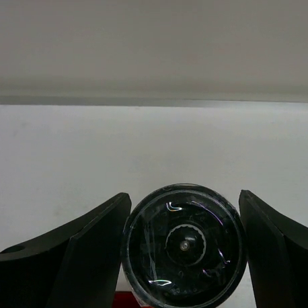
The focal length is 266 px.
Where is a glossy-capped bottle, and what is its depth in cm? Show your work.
Location: (182, 252)
Edges: (121, 249), (245, 249)
Size in the image = 245 - 121 = 124 px
Real size ≈ 6.0 cm
Depth = focal length × real size / size in the image = 266 × 6.0 / 124 = 12.9 cm
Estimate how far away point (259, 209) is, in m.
0.111
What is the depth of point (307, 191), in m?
0.404
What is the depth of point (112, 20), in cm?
37.5
